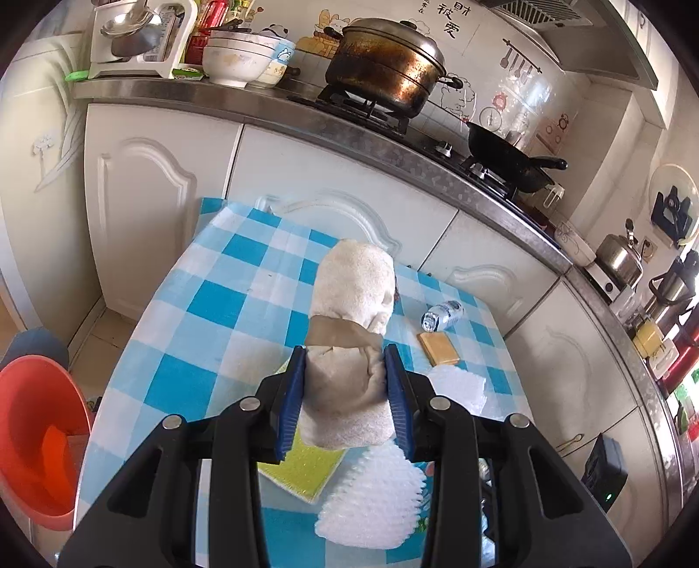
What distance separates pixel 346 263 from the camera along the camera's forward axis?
0.123 m

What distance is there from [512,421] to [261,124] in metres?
0.453

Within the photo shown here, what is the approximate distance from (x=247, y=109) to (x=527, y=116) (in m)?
1.048

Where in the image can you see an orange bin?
[34,437]

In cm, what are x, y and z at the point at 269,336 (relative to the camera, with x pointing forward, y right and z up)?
(27.9, -8.2, -5.5)

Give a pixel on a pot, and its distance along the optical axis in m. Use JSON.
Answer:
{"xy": [385, 65], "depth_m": 0.409}

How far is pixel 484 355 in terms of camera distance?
1.414ft

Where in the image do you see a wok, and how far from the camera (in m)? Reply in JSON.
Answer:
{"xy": [506, 161], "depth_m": 0.554}

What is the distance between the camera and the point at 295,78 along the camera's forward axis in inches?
26.72

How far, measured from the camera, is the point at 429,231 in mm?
496

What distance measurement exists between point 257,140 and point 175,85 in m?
0.188

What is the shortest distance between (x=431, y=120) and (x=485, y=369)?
0.829 meters

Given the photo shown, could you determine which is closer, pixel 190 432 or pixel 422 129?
pixel 190 432

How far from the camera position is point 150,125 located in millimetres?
325

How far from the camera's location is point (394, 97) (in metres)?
0.462

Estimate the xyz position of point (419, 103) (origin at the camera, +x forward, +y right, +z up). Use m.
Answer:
(0.502, 0.173, 0.424)

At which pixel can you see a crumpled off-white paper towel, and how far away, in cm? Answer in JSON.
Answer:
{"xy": [349, 315], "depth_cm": 11.7}

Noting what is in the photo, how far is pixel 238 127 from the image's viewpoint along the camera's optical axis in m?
0.357

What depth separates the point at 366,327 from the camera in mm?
120

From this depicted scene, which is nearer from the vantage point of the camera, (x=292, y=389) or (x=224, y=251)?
(x=292, y=389)

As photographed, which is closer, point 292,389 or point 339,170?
point 292,389
